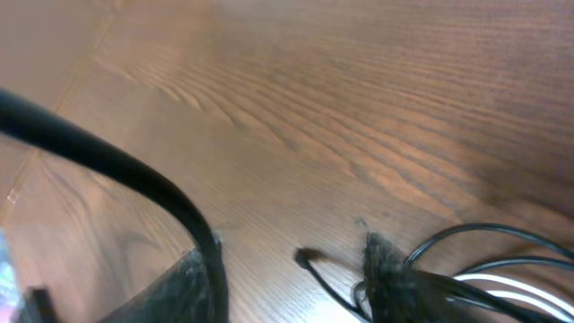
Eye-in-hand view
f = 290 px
Can you tell how far the surface at (87,239) is from the camera? No need to be exact. Tell me briefly.
Answer: 47 centimetres from the camera.
Can you tell how far the surface at (277,108) is from the camera? No need to be exact. Tell me briefly.
Answer: 34 centimetres from the camera.
Can you tell how far the surface at (274,158) is from the camera? No need to be exact. Tell me briefly.
Answer: 32 centimetres from the camera.
Can you tell how far the surface at (426,164) is from the camera? No need to be exact. Tell me briefly.
Answer: 23 centimetres from the camera.
